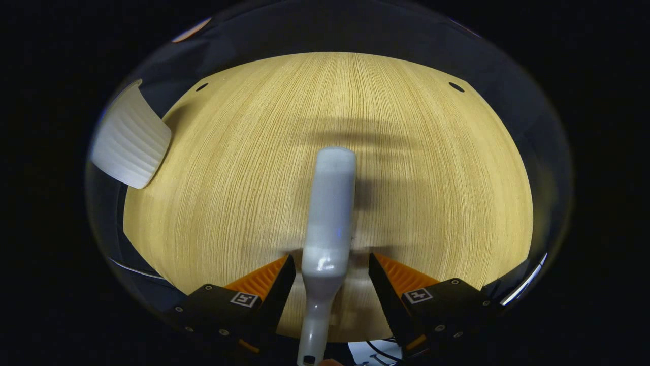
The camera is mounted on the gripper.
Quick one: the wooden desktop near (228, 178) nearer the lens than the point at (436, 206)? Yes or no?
No.
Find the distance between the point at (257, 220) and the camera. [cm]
Estimated at 16.3 cm.
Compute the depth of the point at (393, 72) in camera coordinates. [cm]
Depth: 24.5 cm.
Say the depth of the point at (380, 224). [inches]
Its depth is about 6.1 in.
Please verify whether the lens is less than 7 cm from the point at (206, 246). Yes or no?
No.
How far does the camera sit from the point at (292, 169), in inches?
Around 7.0 in.
